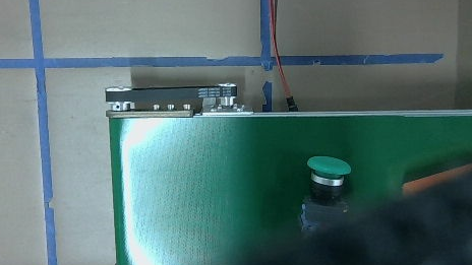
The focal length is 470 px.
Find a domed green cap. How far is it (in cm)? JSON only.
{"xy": [328, 167], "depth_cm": 42.0}
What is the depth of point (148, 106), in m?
0.45
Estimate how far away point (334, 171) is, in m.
0.42
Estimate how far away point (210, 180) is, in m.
0.44
